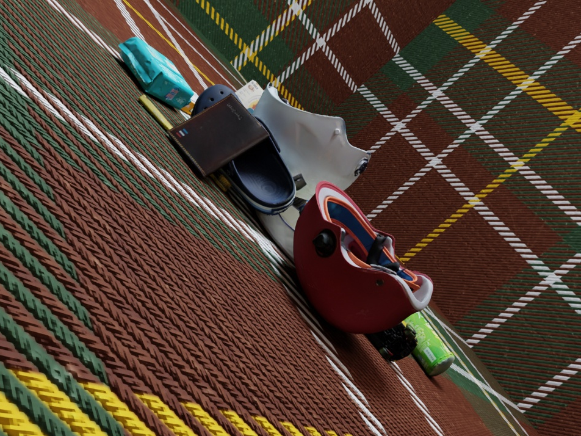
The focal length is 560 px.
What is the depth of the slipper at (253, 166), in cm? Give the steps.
Edge pixels: (211, 85), (280, 212)
True size across the view ~ 23.1 cm
Size in the image = sqrt((280 - 211)**2 + (212 - 85)**2) = 145 px
Depth = focal length * true size / size in the image = 560 * 23.1 / 145 = 89.2 cm
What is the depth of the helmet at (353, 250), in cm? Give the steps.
Edge pixels: (308, 200), (418, 311)
True size across the view ~ 23.5 cm
Size in the image = sqrt((418 - 308)**2 + (311 - 200)**2) = 156 px
Depth = focal length * true size / size in the image = 560 * 23.5 / 156 = 84.4 cm
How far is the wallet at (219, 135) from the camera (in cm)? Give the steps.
Edge pixels: (185, 156), (251, 114)
True size across the view ~ 11.8 cm
Size in the image = sqrt((251 - 185)**2 + (156 - 114)**2) = 78 px
Depth = focal length * true size / size in the image = 560 * 11.8 / 78 = 84.7 cm
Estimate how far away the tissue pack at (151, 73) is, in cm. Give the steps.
Edge pixels: (130, 38), (181, 108)
True size across the view ~ 15.0 cm
Size in the image = sqrt((181 - 130)**2 + (108 - 38)**2) = 87 px
Depth = focal length * true size / size in the image = 560 * 15.0 / 87 = 96.6 cm
